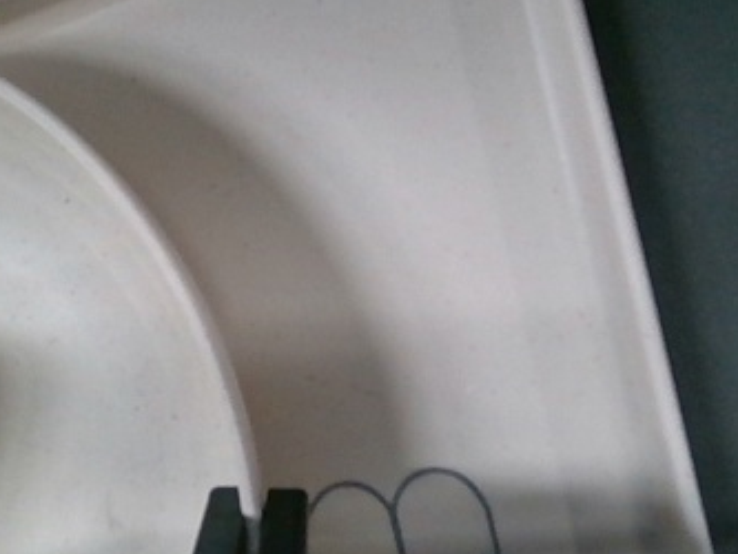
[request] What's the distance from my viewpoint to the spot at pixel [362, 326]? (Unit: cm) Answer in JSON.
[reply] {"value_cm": 17.4}
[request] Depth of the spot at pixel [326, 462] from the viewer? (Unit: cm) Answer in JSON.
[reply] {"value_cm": 17.8}
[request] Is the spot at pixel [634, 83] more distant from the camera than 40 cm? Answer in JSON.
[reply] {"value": false}
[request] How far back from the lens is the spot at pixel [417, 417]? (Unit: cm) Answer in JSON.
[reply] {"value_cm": 17.2}
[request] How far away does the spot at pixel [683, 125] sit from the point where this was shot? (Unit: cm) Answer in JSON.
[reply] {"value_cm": 15.7}
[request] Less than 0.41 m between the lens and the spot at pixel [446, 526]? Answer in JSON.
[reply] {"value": true}
